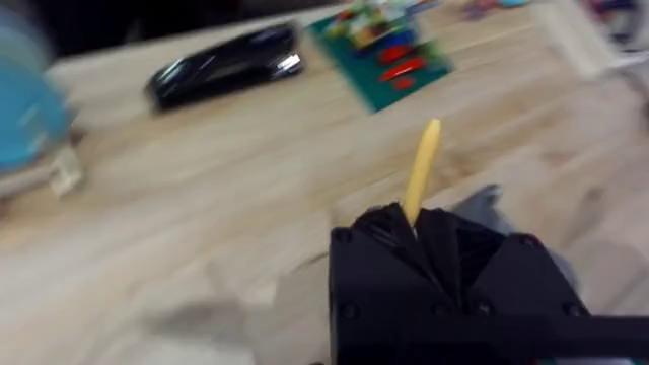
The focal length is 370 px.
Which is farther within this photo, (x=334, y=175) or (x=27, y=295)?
(x=334, y=175)

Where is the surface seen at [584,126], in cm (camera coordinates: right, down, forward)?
(40.4, -9.2, 56.7)

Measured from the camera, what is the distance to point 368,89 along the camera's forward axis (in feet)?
1.608

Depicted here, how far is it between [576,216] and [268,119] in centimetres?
42.3

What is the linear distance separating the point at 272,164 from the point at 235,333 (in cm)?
17.8

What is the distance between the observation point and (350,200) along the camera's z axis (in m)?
0.422

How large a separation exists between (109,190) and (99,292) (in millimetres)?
98

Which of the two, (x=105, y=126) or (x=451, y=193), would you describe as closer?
(x=105, y=126)

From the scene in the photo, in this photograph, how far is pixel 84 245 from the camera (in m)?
0.338

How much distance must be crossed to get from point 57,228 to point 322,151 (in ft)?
0.905

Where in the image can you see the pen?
[421, 166]

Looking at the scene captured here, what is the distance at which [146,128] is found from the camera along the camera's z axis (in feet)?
1.307

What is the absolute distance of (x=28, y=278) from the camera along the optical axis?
0.318m

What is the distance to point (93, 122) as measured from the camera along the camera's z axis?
1.270 feet

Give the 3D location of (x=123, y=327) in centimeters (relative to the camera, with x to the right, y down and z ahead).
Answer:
(-17.2, 12.3, 31.9)

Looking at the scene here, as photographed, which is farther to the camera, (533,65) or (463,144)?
(533,65)

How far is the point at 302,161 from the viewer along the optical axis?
42.7cm

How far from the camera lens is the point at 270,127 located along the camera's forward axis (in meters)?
0.435
